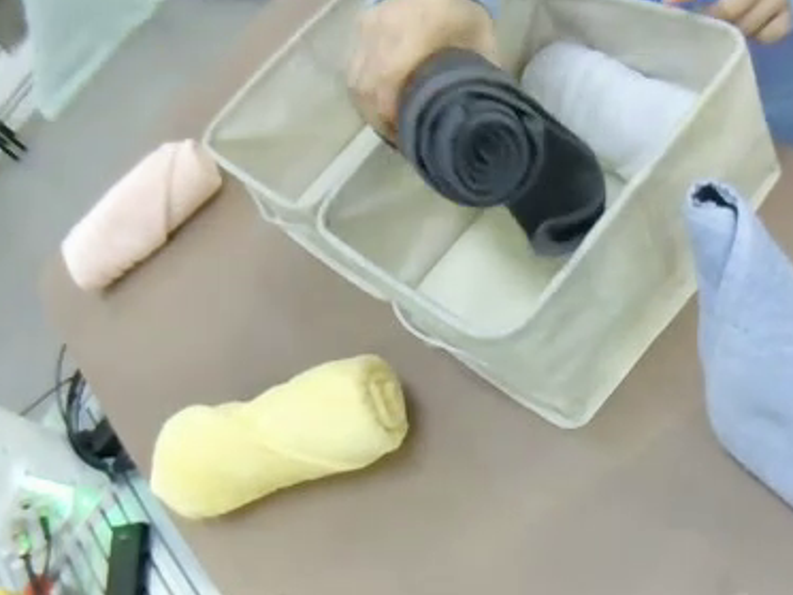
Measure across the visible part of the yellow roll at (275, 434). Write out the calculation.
Real size ≈ 7.8 cm
Edge pixels: (262, 393), (291, 484)
Size in pixels = √((291 − 262)² + (484 − 393)²) = 96 px
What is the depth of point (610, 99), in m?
0.57
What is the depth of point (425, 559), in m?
0.57
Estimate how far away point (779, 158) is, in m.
0.58
